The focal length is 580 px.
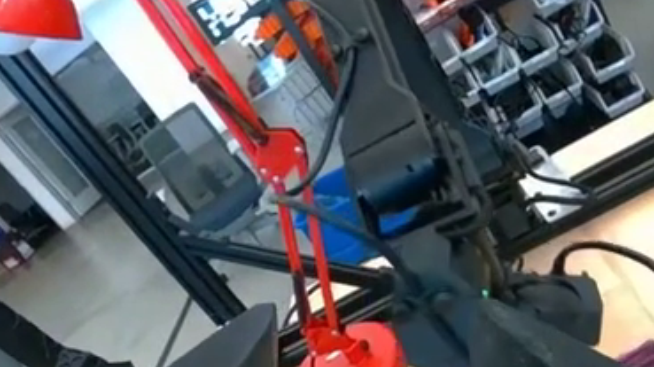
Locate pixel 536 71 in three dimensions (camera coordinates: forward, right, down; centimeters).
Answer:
(225.2, 80.4, -42.5)

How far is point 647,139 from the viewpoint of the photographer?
69.2 centimetres

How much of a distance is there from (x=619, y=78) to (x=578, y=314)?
2.11 metres

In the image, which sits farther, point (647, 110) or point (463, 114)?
point (647, 110)

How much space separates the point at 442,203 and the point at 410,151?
3.9 centimetres

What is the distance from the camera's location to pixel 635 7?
3398 mm

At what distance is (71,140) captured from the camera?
2.084 ft

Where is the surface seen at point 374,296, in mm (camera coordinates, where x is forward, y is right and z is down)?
(746, 63, 150)

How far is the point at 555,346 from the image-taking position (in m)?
0.08

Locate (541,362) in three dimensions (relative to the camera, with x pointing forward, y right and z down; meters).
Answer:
(0.076, 0.029, 0.024)

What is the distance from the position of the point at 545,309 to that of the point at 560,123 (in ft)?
6.81

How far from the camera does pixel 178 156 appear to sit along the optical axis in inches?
146.39

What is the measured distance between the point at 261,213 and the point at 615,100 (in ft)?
6.76

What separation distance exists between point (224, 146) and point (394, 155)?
3.42 metres

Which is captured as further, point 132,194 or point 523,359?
point 132,194

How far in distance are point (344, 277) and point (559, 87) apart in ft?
6.11

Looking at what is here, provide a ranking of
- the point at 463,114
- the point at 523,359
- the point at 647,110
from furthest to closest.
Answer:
the point at 647,110
the point at 463,114
the point at 523,359

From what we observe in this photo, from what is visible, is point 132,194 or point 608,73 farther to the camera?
point 608,73

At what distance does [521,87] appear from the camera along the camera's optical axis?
227.8cm

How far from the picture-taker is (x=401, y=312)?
334mm

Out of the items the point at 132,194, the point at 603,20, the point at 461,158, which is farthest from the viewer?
the point at 603,20

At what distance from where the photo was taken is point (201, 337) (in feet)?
10.34

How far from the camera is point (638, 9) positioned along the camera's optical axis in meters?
3.34
